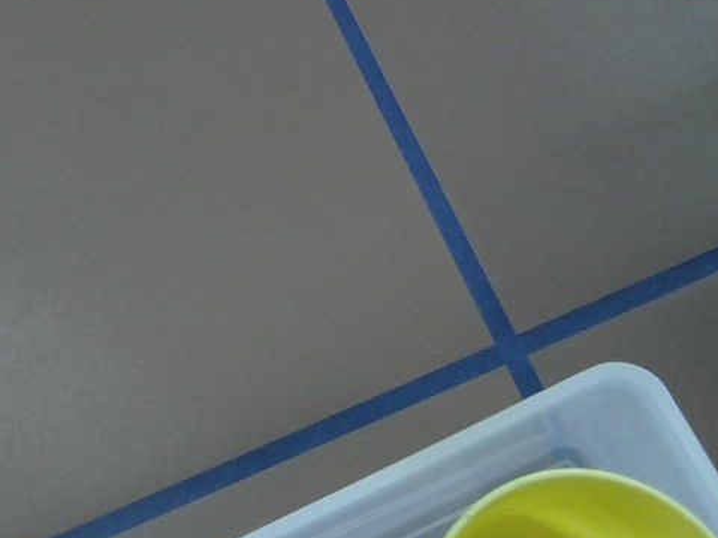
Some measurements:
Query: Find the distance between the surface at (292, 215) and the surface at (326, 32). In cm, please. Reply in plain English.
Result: The 3D distance between the surface at (292, 215) and the surface at (326, 32) comes to 10.9 cm.
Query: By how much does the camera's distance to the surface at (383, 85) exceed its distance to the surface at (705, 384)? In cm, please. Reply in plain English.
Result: Measured from the camera, the surface at (383, 85) sits behind the surface at (705, 384) by 7.4 cm.
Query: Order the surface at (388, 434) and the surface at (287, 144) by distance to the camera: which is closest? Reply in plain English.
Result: Between the surface at (287, 144) and the surface at (388, 434), the nearer to the camera turns out to be the surface at (388, 434).
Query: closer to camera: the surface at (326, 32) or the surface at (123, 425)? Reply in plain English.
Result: Between the surface at (326, 32) and the surface at (123, 425), the one more in the foreground is the surface at (123, 425).
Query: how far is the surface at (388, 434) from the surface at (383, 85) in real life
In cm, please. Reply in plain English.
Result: In the real scene, the surface at (383, 85) and the surface at (388, 434) are separated by 17.7 cm, point to point.
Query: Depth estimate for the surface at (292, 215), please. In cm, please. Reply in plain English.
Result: Relative to the camera, the surface at (292, 215) sits at a depth of 34.3 cm.
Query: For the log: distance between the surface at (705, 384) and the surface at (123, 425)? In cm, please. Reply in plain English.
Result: The surface at (123, 425) lies at a distance from the surface at (705, 384) of about 25.5 cm.
